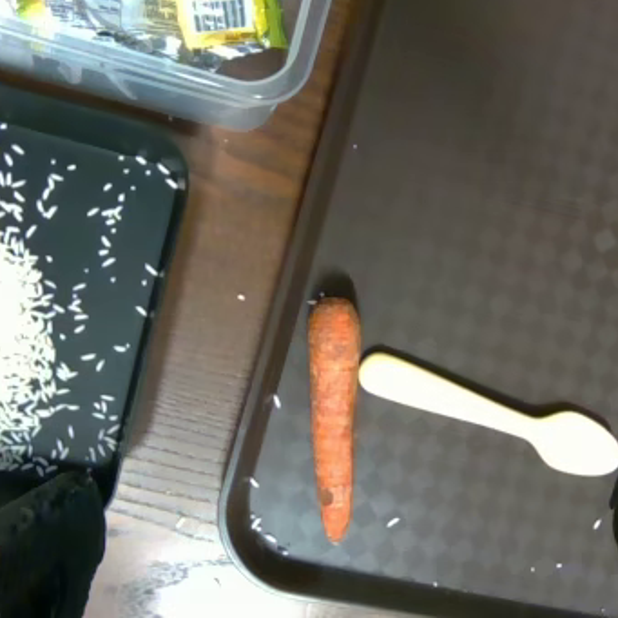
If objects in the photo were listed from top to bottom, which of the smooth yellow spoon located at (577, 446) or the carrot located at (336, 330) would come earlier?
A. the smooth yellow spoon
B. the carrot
B
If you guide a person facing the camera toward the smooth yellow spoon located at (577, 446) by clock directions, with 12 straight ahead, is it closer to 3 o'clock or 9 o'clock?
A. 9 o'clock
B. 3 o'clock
A
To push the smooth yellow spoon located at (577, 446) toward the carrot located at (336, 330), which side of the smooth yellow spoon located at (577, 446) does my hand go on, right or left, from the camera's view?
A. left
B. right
B
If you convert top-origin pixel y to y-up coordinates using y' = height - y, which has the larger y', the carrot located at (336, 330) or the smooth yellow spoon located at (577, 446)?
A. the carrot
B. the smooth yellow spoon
A
